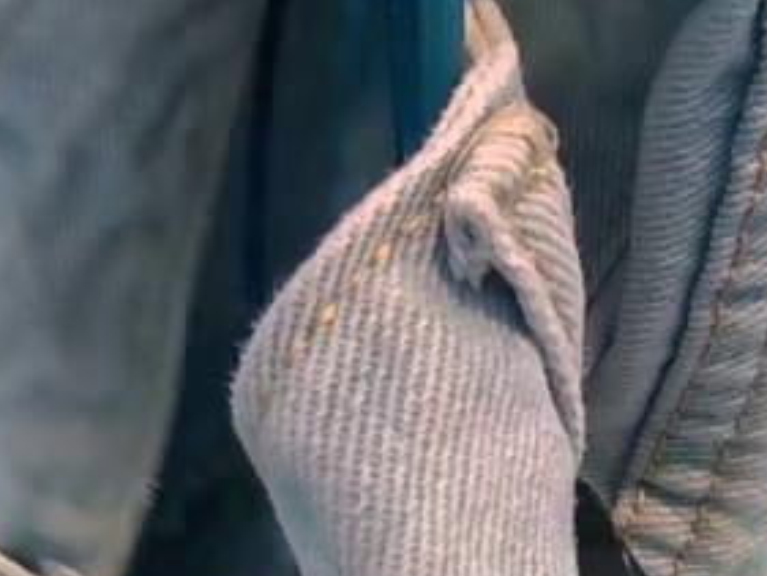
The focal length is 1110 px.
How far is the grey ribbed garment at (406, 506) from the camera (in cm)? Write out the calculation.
Physical size ~ 1.8 cm
Edges: (279, 513), (570, 498)
Size in pixels = sqrt((570 - 279)**2 + (513 - 498)**2) = 291 px
Depth = focal length * physical size / size in pixels = 1110 * 1.8 / 291 = 6.9 cm
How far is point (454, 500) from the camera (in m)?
0.064
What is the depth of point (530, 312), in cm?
6.9
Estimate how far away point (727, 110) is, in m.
0.087
